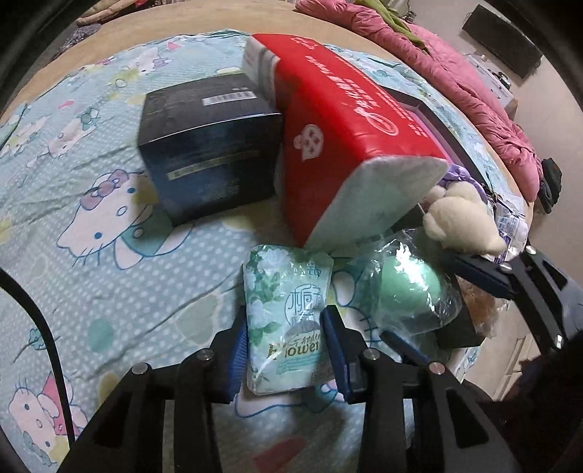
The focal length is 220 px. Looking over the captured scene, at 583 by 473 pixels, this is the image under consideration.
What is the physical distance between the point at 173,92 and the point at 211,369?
0.15 metres

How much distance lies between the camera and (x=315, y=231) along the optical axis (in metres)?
0.12

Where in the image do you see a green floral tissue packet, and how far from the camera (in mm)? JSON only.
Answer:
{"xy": [288, 320], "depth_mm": 101}

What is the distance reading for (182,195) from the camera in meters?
0.12

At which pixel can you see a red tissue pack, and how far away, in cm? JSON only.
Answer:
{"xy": [346, 127], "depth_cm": 7.5}

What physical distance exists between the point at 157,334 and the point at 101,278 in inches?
2.14

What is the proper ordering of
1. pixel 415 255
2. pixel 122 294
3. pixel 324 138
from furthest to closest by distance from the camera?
1. pixel 415 255
2. pixel 122 294
3. pixel 324 138

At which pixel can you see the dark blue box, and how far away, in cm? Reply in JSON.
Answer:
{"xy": [211, 146], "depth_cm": 9.9}

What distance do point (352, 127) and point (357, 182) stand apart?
0.02 meters

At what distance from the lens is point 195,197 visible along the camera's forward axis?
125 millimetres

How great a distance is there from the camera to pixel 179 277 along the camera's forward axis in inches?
4.82

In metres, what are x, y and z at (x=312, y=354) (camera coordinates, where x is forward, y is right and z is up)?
(0.100, 0.011, -0.049)

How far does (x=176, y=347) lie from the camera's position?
0.11 meters

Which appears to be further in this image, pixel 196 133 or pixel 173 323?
pixel 173 323

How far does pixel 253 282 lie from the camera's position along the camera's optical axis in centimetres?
10.6

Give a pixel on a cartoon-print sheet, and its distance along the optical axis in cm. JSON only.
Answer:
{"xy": [109, 255], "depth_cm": 11.3}

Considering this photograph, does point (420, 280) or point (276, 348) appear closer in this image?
point (276, 348)

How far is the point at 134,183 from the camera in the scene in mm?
139

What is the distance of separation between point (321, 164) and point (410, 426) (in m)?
0.19

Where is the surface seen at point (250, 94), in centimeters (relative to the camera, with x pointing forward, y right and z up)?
(10.6, -2.3, 9.4)

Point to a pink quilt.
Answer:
(455, 73)

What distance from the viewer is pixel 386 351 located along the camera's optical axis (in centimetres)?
13.4
